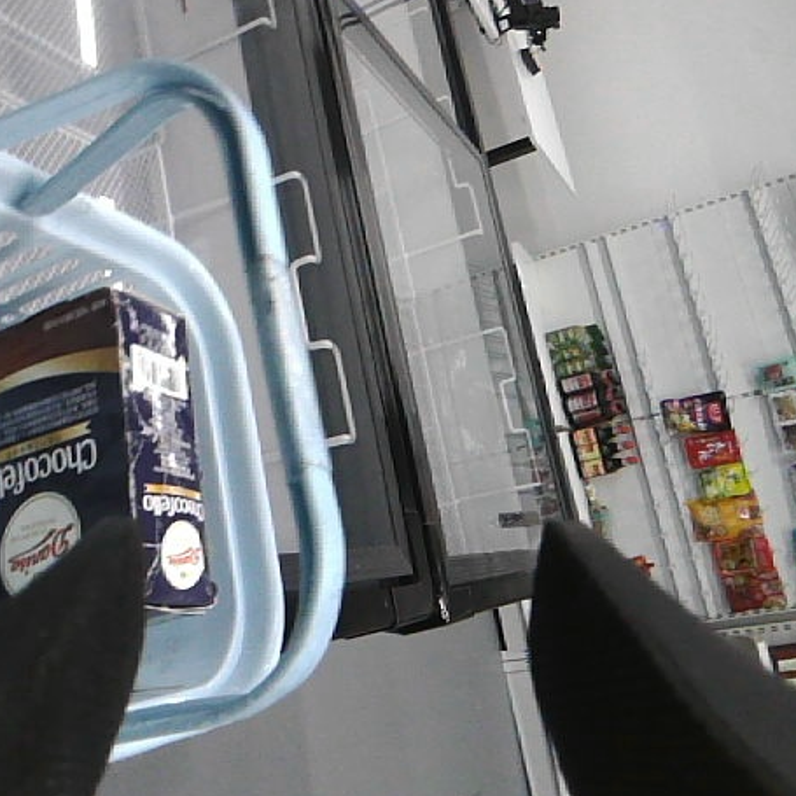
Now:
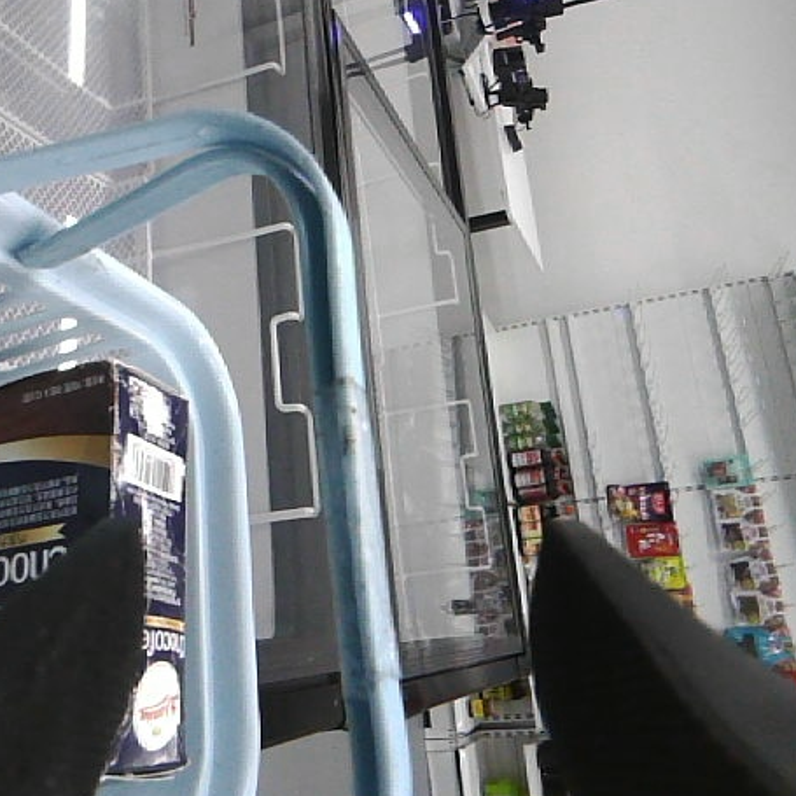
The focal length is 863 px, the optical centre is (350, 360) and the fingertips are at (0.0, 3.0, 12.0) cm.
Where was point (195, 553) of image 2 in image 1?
[208, 444]
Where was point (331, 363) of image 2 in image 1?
[254, 245]
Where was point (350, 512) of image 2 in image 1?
[276, 353]
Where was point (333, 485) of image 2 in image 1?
[260, 335]
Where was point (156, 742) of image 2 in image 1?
[185, 583]
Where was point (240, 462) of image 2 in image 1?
[242, 370]
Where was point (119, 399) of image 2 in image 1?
[121, 317]
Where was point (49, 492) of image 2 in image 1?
[75, 398]
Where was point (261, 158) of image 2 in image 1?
[190, 95]
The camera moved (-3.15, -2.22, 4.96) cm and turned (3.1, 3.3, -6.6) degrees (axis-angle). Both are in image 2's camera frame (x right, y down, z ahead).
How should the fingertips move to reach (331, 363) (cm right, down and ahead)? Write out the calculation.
Match in image 1: (254, 245)
Lens distortion: small
With the camera's turn undone = (254, 245) rotated by (-3.1, -3.3, 6.6) degrees = (215, 278)
Parallax in x = 215 − 331 = -116 px
Pixels from centre = 215 − 350 = -135 px
Depth = (focal length × move right − pixels from centre × move ahead) / parallax = (863 × (-3.15) − (-135) × 4.96) / (-116) = (-2718.45 − (-669.6)) / (-116) = -2048.85 / (-116) = 17.7 cm
Right of the camera = (x − centre x) × depth / focal length = (331 − 350) × 17.7 / 863 = -0.4 cm
Down from the camera = (y − centre y) × depth / focal length = (363 − 360) × 17.7 / 863 = 0.1 cm
Offset = (right, down, depth) − fingertips = (-0.4, 0.1, 17.7) − (0.0, 3.0, 12.0) = (-0.4, -2.9, 5.7) cm
Is that point where the fingertips would close? no
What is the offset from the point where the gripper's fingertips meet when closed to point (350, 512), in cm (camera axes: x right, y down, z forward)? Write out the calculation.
Match in image 1: (276, 353)
Lens distortion: small
With the camera's turn undone = (276, 353) rotated by (-3.1, -3.3, 6.6) degrees = (224, 388)
Parallax in x = 224 − 350 = -126 px
Pixels from centre = 224 − 350 = -126 px
Depth = (focal length × move right − pixels from centre × move ahead) / parallax = (863 × (-3.15) − (-126) × 4.96) / (-126) = (-2718.45 − (-624.96)) / (-126) = -2093.49 / (-126) = 16.6 cm
Right of the camera = (x − centre x) × depth / focal length = (350 − 350) × 16.6 / 863 = 0.0 cm
Down from the camera = (y − centre y) × depth / focal length = (512 − 360) × 16.6 / 863 = 2.9 cm
Offset = (right, down, depth) − fingertips = (0.0, 2.9, 16.6) − (0.0, 3.0, 12.0) = (0.0, -0.1, 4.6) cm
Is that point where the fingertips would close? no
